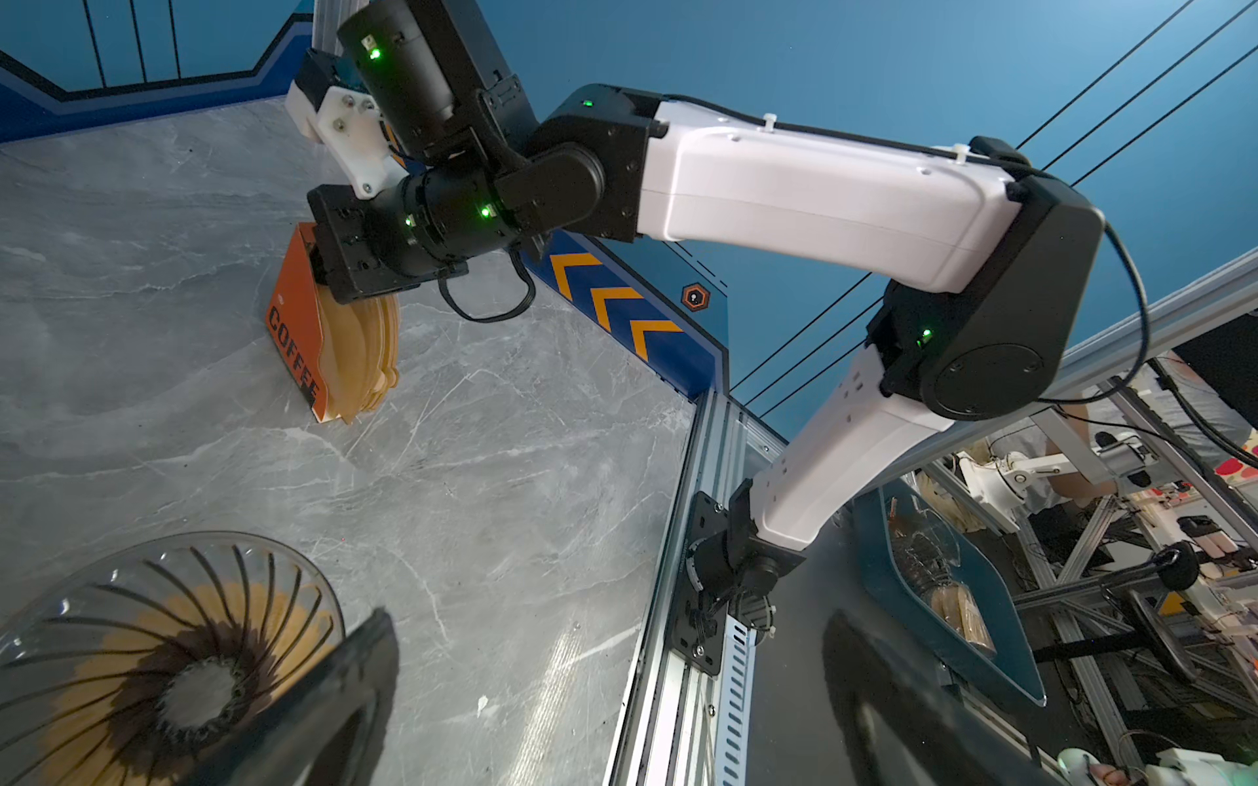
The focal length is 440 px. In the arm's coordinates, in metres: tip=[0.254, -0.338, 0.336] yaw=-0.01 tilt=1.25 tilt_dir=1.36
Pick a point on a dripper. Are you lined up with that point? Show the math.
Dripper: pixel (164, 667)
Spot straight below the gripper: (363, 755)
Gap right in the picture ~ -0.109 m
Gap up in the picture ~ 0.022 m
Picture right, in the arm's axes = (cos(yaw), sin(yaw)) = (cos(-0.01), sin(-0.01)) = (1.000, -0.010)
Picture up, in the arm's axes = (-sin(yaw), cos(yaw)) = (0.010, 1.000)
Move = gap right * picture right + gap up * picture up = -0.109 * (1.000, -0.010) + 0.022 * (0.010, 1.000) = (-0.109, 0.023) m
New position = tip + move = (0.254, -0.338) + (-0.109, 0.023) = (0.145, -0.315) m
Distance to move = sqrt((-0.109)**2 + 0.023**2) = 0.111 m
Lined up (within 0.02 m)? 0.111 >= 0.02, so no
